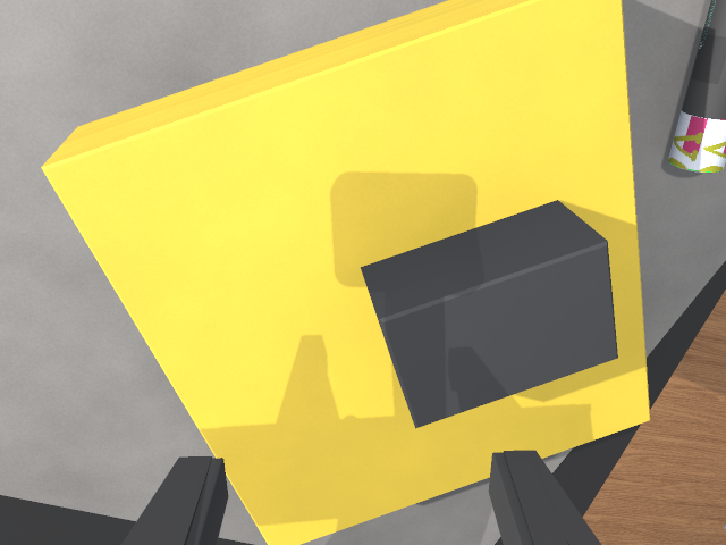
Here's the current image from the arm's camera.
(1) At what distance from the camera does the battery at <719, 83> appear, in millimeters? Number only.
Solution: 199
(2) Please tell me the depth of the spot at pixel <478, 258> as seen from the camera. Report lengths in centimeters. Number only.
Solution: 16.6
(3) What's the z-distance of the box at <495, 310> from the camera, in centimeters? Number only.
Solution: 15.9
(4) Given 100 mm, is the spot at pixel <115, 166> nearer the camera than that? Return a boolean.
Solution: False
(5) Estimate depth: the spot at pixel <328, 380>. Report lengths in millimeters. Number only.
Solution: 199
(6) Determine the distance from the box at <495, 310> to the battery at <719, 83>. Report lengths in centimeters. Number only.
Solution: 11.6
